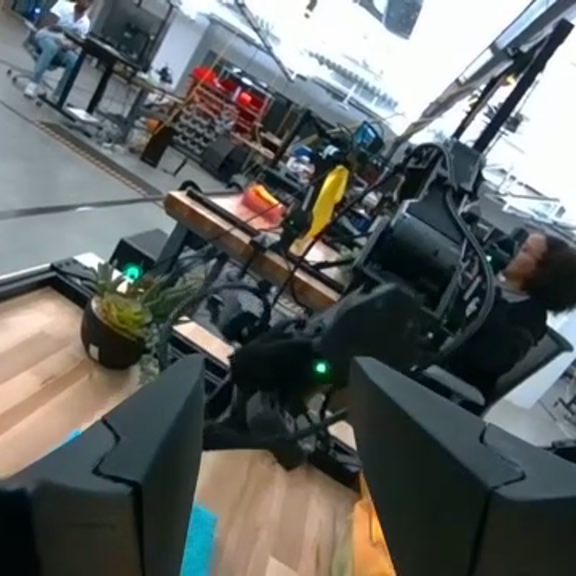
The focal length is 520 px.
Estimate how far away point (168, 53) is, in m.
5.243
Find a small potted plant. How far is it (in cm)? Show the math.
Pixel: (130, 306)
Edge pixels: (125, 368), (144, 277)
Apparent size = √((144 - 125)² + (368 - 277)²) = 93 px
Physical size ≈ 11.4 cm
Depth = focal length × physical size / apparent size = 520 × 11.4 / 93 = 63.7 cm
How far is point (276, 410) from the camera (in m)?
0.410
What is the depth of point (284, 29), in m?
4.962
